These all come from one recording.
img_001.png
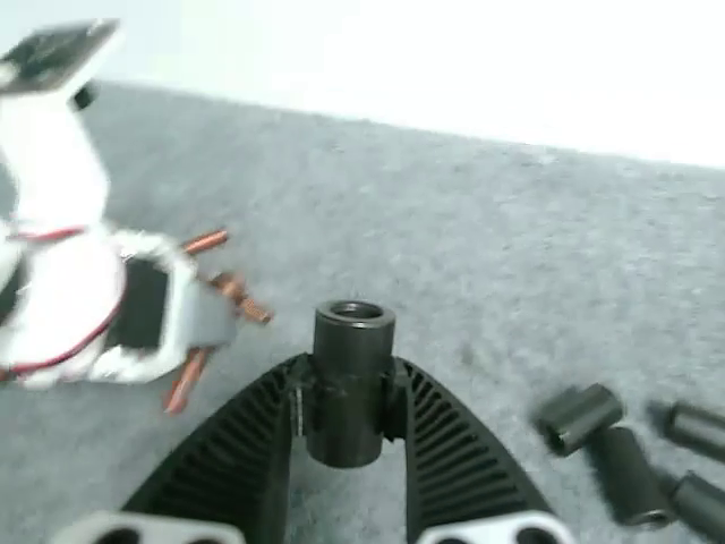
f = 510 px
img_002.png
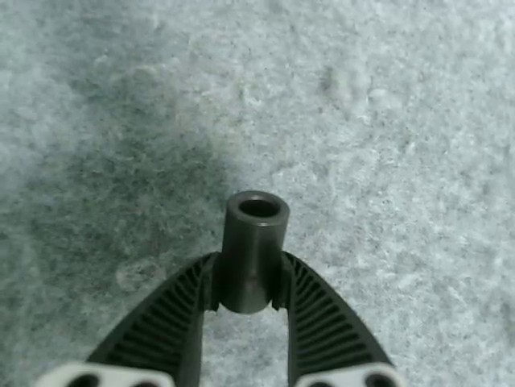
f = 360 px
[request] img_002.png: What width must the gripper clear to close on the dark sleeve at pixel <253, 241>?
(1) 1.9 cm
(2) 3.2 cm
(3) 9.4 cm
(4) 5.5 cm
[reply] (1)
